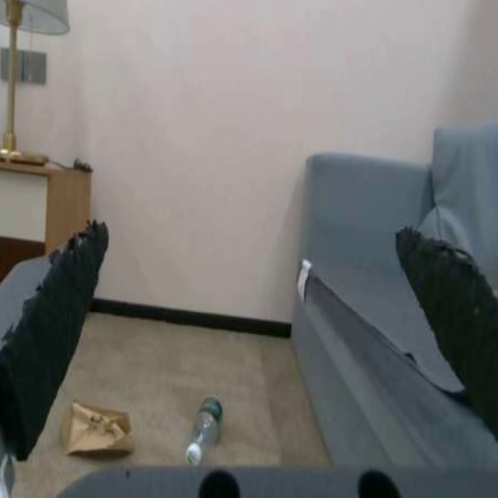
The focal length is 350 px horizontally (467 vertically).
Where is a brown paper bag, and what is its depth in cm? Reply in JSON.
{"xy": [94, 429], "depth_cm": 75.6}
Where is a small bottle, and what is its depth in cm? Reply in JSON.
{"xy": [203, 421], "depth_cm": 83.0}
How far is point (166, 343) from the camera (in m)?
1.27
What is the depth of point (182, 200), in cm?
141.7
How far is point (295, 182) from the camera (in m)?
1.41
